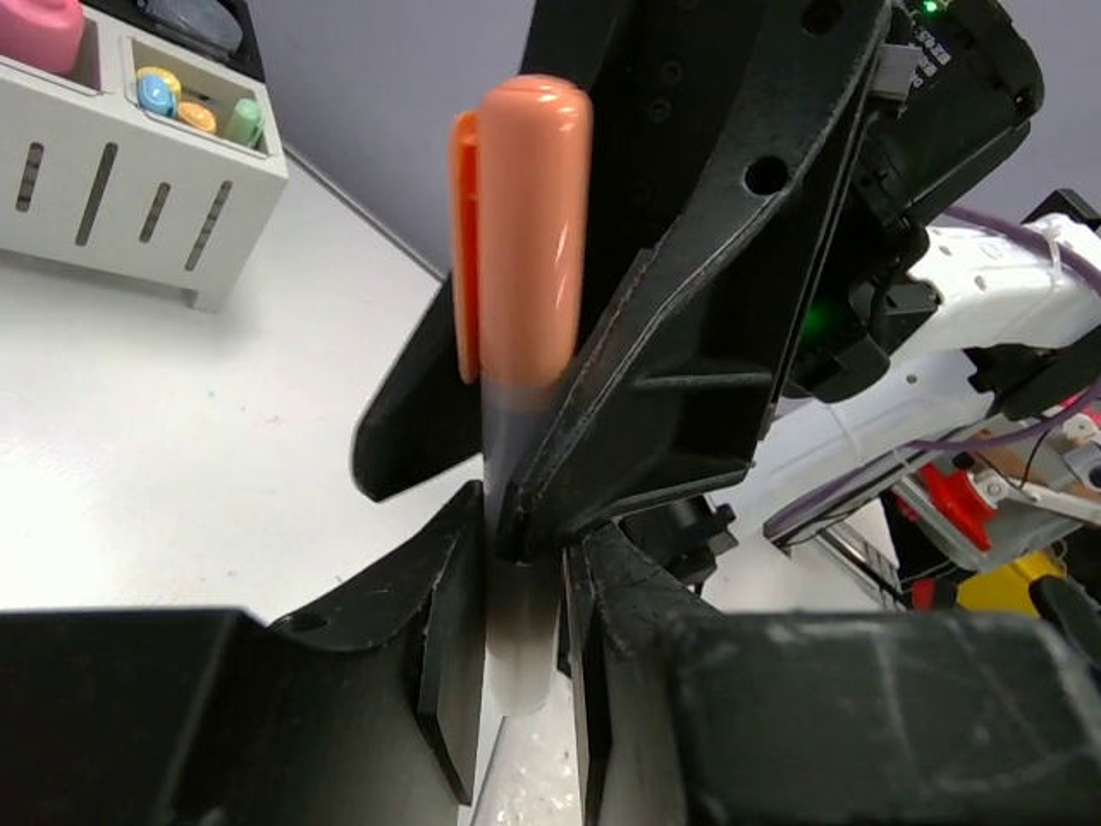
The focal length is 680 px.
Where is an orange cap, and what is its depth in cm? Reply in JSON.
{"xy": [525, 226], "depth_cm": 10.6}
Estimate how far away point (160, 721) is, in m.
0.032
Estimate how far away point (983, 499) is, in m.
1.275
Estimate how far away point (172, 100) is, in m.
0.387
